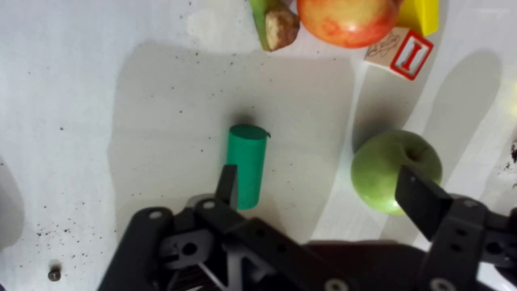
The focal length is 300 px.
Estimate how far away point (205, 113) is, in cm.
21.6
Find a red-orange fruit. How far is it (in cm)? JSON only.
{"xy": [349, 20], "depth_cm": 16.0}
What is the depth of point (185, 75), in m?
0.200
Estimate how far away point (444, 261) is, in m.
0.078
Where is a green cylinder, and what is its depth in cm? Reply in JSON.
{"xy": [248, 157], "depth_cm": 21.5}
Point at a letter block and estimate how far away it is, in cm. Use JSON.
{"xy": [400, 53], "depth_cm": 21.6}
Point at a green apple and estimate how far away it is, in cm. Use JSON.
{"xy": [375, 174], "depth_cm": 23.0}
